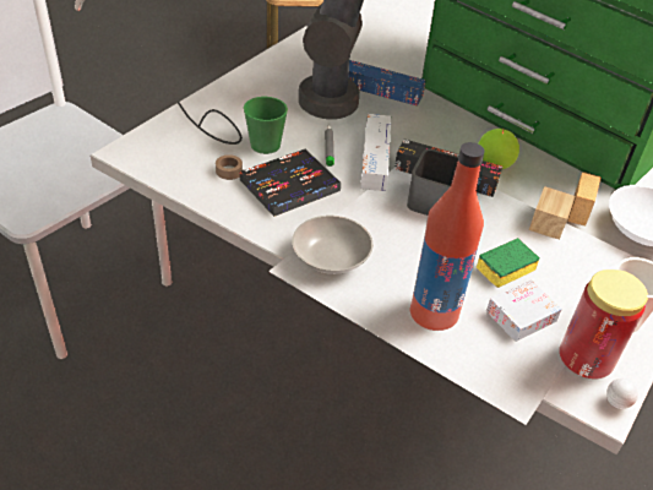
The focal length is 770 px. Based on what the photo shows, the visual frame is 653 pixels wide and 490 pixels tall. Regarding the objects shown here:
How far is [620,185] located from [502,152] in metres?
0.23

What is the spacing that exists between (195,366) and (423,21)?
1.11 metres

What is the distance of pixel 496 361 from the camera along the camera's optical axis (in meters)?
1.09

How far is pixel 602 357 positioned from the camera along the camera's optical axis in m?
1.03

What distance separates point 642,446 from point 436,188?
1.22 meters

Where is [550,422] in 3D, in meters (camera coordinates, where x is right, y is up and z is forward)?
(0.621, -0.491, 2.088)

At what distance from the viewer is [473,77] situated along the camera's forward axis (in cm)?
150.0

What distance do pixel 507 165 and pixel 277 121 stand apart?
0.42m

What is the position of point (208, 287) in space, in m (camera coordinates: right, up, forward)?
(-0.361, -0.130, 2.392)

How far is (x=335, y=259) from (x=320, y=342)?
42.05 inches

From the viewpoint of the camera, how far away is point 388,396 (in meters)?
2.12

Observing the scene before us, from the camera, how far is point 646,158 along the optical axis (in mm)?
1375

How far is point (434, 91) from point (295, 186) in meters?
0.45

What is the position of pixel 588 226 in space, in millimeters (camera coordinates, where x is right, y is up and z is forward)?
(458, 34, 1324)

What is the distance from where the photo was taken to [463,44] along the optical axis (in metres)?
1.48

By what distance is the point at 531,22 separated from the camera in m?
1.35

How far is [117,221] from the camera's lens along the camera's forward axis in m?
2.59

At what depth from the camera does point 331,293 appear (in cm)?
117.1
